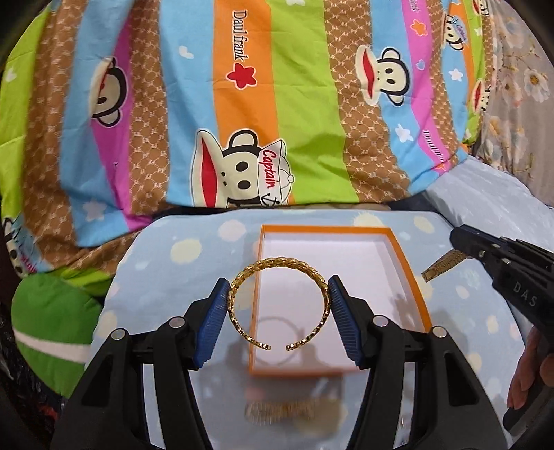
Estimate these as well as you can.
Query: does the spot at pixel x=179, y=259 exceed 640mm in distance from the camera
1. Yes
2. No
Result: 2
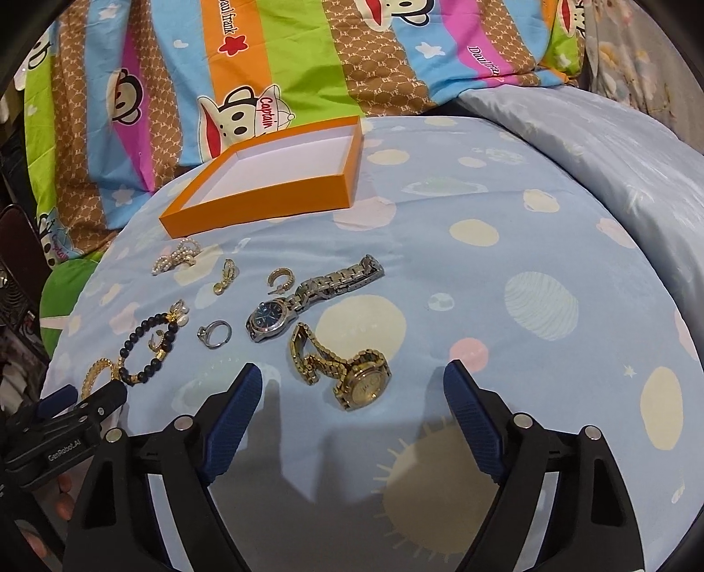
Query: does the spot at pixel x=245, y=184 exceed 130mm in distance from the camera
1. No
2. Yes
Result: 2
